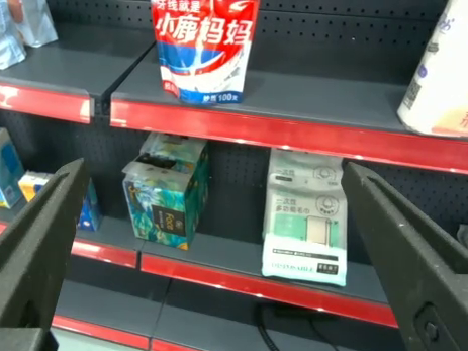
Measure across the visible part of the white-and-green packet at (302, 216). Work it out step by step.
Actual size ≈ 17.2 cm
Edge pixels: (265, 213), (347, 221)
Apparent size = √((347 - 265)² + (221 - 213)²) = 82 px
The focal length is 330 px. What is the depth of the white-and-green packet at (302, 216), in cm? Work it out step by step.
Depth = focal length × actual size / apparent size = 330 × 17.2 / 82 = 69.2 cm
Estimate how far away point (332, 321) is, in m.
0.967
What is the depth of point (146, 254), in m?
0.718
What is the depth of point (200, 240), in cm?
75.1
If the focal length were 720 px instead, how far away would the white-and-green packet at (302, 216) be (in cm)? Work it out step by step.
Depth = focal length × actual size / apparent size = 720 × 17.2 / 82 = 151.0 cm
